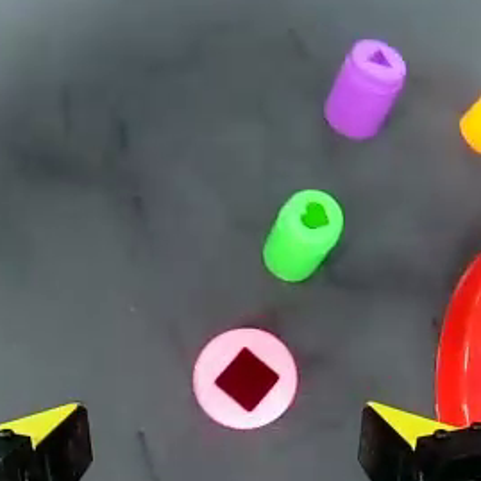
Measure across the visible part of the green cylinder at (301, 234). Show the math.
Physical size ≈ 2.3 cm
Endpoints: (277, 216), (325, 252)
Size in the image = sqrt((325 - 277)^2 + (252 - 216)^2) = 60 px
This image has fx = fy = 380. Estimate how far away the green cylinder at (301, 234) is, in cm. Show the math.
Distance = focal length * physical size / size in the image = 380 * 2.3 / 60 = 14.6 cm
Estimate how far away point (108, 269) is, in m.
0.19
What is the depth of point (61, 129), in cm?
20.3
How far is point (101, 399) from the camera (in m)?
0.17
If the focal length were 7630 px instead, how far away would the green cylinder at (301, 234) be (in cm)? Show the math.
Distance = focal length * physical size / size in the image = 7630 * 2.3 / 60 = 292.5 cm
